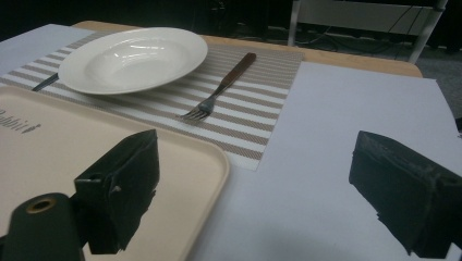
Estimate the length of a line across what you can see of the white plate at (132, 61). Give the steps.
Real size ≈ 20.8 cm
Edges: (59, 73), (208, 48)
Size in pixels = √((208 - 59)² + (73 - 48)²) = 151 px
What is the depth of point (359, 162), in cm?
8.7
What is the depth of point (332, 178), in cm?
22.2
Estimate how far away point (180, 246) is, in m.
0.180
